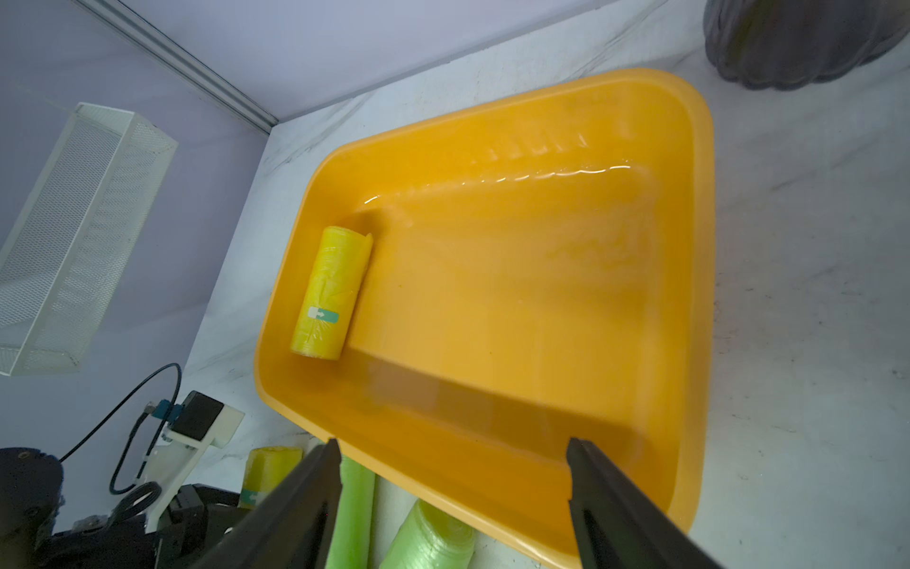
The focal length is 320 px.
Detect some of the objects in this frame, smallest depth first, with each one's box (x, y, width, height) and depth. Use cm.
1. green cylindrical roll: [380, 499, 95, 70]; 20.0 cm
2. green cylindrical roll: [325, 456, 50, 113]; 24.3 cm
3. orange plastic tray: [255, 70, 460, 498]; 25.5 cm

